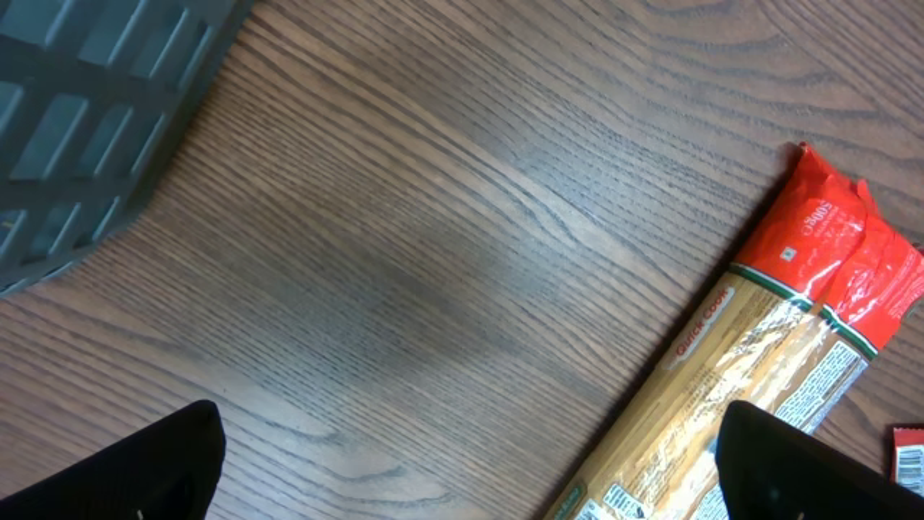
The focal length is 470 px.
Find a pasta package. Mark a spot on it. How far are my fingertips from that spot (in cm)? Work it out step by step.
Where the fingertips would meet: pixel (459, 427), depth ≈ 9.5 cm
Pasta package: pixel (797, 318), depth ≈ 21.8 cm
Ahead = object depth - fingertip depth = 21.8 - 9.5 = 12.3 cm
Right of the fingertips ≈ 15.7 cm
Down from the fingertips ≈ -0.7 cm
Total distance = √(ahead² + right² + down²) = √(12.3² + 15.7² + (-0.7)²) = 20.0 cm
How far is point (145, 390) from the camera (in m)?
0.234
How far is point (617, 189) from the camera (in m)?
0.233
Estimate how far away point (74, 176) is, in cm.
17.1
